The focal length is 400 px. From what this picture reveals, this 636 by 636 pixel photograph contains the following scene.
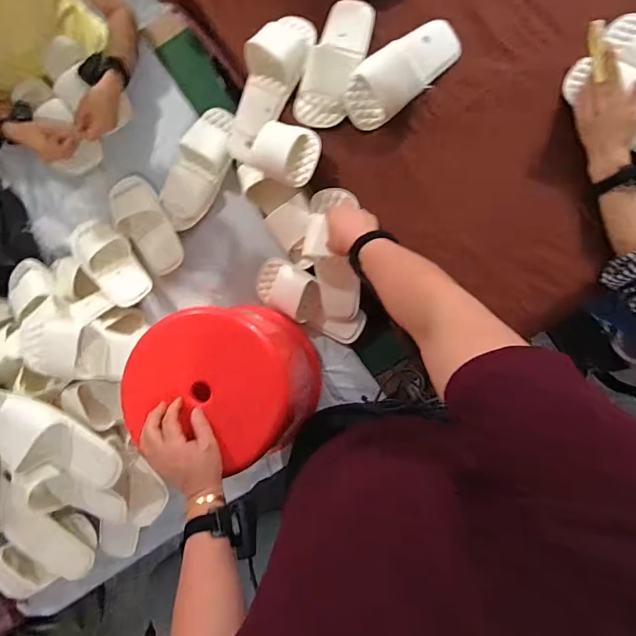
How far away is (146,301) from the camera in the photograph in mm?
824

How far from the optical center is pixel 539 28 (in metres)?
0.723

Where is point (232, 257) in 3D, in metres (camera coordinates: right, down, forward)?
(-0.179, -0.128, 0.849)

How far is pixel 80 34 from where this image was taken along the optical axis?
3.062 ft

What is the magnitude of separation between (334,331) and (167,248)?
14.79 inches

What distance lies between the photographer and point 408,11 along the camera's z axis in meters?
0.762

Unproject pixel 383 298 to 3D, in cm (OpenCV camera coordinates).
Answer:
(7.9, -2.4, 48.6)

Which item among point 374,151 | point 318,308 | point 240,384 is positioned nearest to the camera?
point 240,384

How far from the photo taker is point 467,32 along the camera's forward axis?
75.7cm

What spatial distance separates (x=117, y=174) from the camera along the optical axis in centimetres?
83.5

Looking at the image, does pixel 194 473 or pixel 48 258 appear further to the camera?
pixel 48 258

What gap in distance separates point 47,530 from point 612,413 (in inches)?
37.87

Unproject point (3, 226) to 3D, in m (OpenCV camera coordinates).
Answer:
(-0.633, -0.184, 0.812)

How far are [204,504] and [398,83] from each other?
2.341 ft

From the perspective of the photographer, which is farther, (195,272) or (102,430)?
(195,272)

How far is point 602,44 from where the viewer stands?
60.7 cm

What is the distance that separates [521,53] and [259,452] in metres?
0.826

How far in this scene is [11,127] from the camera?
0.818 m

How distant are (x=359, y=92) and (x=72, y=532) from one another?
995 millimetres

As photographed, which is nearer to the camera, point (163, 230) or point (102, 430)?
point (102, 430)

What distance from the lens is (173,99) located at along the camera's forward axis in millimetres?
875

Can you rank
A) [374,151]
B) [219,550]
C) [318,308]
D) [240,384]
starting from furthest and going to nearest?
1. [318,308]
2. [374,151]
3. [240,384]
4. [219,550]

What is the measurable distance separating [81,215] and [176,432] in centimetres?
63.3
